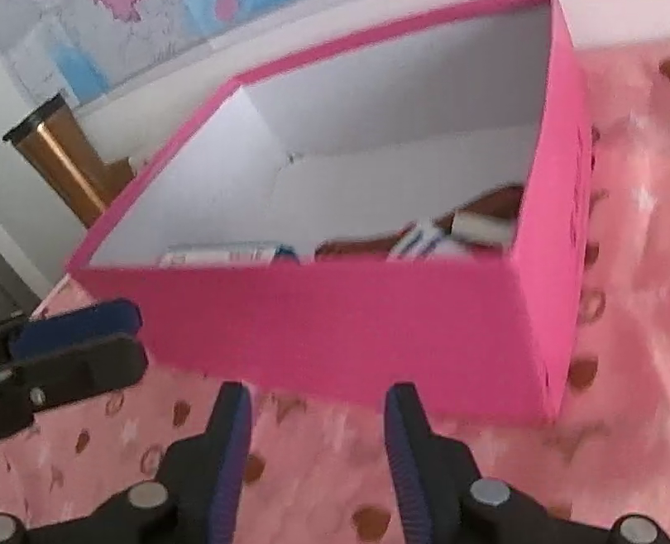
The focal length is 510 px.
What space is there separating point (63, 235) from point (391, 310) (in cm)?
116.3

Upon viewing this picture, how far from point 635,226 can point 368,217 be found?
189 mm

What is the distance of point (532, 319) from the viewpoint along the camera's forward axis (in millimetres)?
154

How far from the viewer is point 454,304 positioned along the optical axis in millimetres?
162

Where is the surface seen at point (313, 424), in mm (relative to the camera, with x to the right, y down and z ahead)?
(-11, 81, 263)

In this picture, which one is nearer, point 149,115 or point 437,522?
point 437,522

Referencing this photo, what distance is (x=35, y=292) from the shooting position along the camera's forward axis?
1411 mm

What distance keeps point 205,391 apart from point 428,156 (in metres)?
0.242

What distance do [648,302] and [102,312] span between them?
250mm

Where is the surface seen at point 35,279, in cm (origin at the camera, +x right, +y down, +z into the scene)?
(-94.3, 2.3, 140.8)

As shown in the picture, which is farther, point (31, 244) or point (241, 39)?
point (31, 244)

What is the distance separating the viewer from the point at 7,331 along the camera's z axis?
7.40 inches

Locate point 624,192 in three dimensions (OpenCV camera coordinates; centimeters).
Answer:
(17.6, -4.8, 27.0)

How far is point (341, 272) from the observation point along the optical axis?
17.3 centimetres

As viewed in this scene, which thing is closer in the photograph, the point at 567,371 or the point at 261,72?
the point at 567,371

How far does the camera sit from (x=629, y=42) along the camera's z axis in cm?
29.2

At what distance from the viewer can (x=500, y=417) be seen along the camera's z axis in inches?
8.26

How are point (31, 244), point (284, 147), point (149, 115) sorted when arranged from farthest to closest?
point (31, 244) > point (149, 115) > point (284, 147)

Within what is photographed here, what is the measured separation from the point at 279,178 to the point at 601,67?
0.993 ft

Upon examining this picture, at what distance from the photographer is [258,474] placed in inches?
9.94

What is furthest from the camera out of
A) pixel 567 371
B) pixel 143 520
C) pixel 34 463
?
pixel 34 463

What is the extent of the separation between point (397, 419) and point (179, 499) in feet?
0.158

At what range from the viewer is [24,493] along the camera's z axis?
0.312 metres
